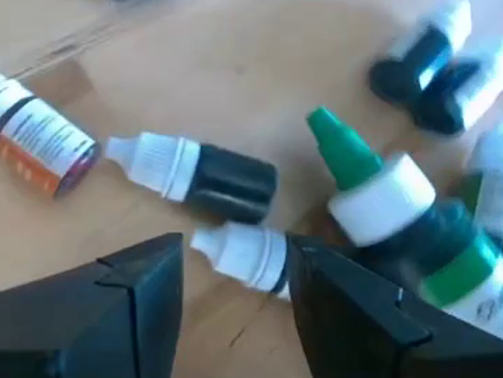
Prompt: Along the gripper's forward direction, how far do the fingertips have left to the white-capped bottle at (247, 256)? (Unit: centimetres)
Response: 1.3 centimetres

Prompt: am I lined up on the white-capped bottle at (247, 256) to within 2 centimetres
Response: yes

